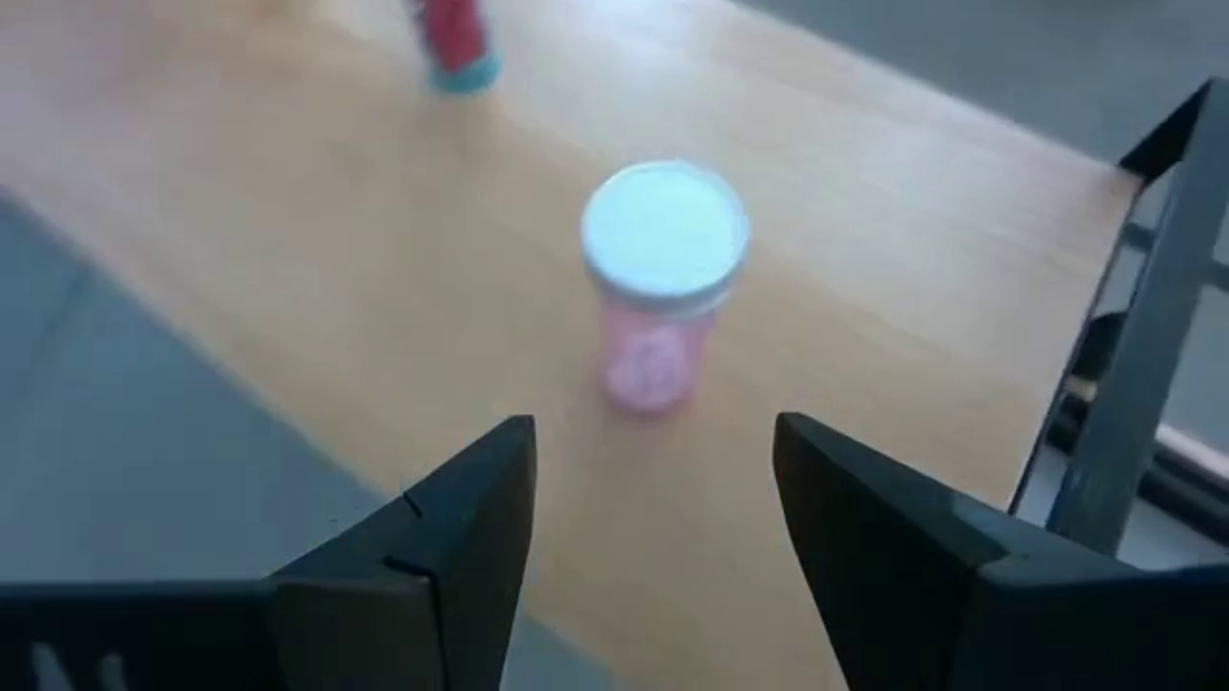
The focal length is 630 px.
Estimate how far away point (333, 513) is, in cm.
29.3
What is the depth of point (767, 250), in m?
0.17
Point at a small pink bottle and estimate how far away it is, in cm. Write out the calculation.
Position in the image: (663, 227)
Edges: (598, 286), (728, 286)
Size in pixels = 728 − 598 = 130 px
Real size ≈ 2.0 cm
Depth = focal length × real size ÷ size in pixels = 630 × 2.0 ÷ 130 = 9.7 cm
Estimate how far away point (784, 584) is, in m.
0.14
